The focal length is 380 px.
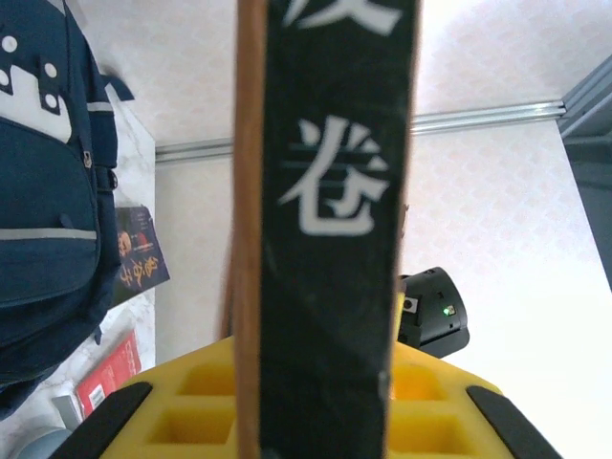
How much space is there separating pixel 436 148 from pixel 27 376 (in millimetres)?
819

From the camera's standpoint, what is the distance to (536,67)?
713mm

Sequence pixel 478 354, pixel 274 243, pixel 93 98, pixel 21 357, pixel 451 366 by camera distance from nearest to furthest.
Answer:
pixel 274 243 → pixel 451 366 → pixel 21 357 → pixel 93 98 → pixel 478 354

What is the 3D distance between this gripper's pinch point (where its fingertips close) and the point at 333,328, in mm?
54

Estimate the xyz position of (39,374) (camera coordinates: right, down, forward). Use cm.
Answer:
(-21.1, 11.7, 29.5)

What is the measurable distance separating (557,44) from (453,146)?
0.263 metres

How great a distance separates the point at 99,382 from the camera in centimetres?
50.2

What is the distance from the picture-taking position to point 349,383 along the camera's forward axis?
0.148ft

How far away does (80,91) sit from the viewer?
44.1 cm

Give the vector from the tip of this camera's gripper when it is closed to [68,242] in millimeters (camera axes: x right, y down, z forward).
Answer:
(-233, -15, 269)

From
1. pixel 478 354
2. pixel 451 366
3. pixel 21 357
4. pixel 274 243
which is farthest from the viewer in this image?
pixel 478 354

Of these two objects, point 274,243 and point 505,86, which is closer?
point 274,243

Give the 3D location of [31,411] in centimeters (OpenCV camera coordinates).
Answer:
(-28.6, 19.2, 38.8)

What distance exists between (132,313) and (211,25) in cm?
47.9

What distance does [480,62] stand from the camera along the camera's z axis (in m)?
0.686

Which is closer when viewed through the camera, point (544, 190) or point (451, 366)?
point (451, 366)

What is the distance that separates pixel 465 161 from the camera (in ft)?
2.754

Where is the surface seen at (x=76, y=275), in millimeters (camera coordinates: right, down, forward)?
(-225, 47, 364)

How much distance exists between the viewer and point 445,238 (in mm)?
792

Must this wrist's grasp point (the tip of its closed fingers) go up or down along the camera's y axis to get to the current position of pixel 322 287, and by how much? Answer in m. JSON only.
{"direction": "up", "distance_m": 0.023}

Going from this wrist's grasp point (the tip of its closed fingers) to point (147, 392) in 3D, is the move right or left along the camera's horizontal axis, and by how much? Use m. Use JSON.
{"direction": "left", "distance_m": 0.027}

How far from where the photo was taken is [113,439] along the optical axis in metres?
0.051

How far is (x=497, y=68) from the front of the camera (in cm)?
70.5

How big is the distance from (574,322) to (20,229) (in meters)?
0.905

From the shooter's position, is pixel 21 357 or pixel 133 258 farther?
pixel 133 258

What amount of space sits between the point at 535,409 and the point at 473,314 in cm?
20.1

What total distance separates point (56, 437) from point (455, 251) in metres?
0.720
